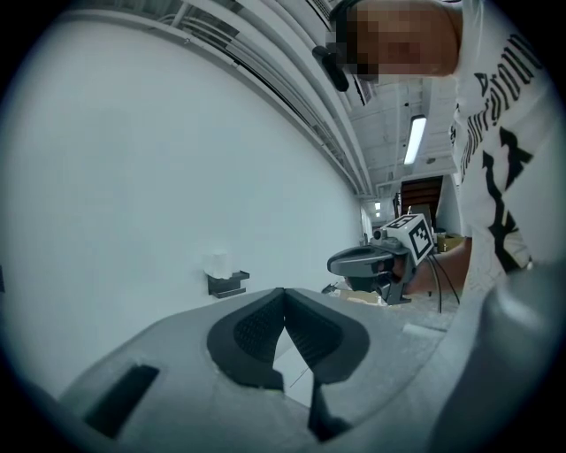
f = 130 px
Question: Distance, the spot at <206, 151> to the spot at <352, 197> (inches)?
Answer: about 135.8 inches

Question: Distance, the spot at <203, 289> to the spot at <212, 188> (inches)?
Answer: about 18.2 inches

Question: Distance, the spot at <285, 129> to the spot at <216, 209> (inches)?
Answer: about 40.0 inches

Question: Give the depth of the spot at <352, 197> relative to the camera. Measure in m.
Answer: about 3.209 meters

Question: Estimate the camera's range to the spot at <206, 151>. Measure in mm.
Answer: about 548 millimeters

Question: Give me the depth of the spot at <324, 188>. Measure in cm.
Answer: about 166.6 centimeters

